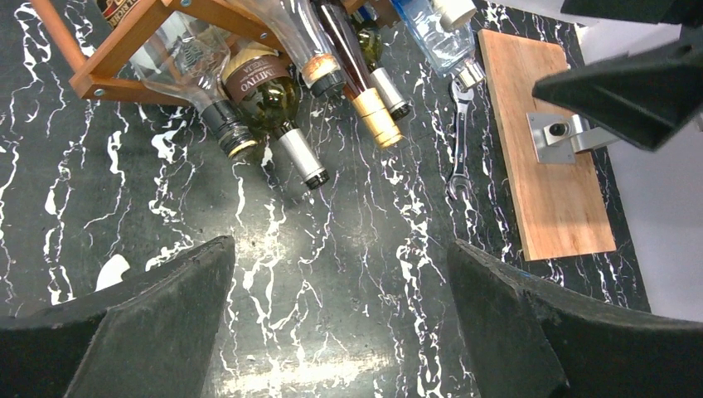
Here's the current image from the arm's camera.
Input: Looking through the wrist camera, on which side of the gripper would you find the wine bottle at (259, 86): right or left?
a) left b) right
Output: a)
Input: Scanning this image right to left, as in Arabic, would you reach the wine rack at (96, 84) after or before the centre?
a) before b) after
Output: b)
